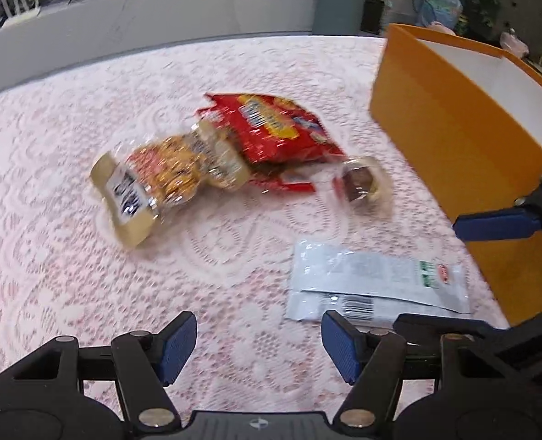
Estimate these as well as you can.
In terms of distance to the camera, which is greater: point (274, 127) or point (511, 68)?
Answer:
Point (511, 68) is further away.
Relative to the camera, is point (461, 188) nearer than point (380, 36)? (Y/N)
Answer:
Y.
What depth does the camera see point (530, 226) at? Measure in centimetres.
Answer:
It's about 14.8 cm away.
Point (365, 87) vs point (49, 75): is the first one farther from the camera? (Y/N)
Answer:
N.
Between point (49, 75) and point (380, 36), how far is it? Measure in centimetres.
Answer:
About 183.3 cm.
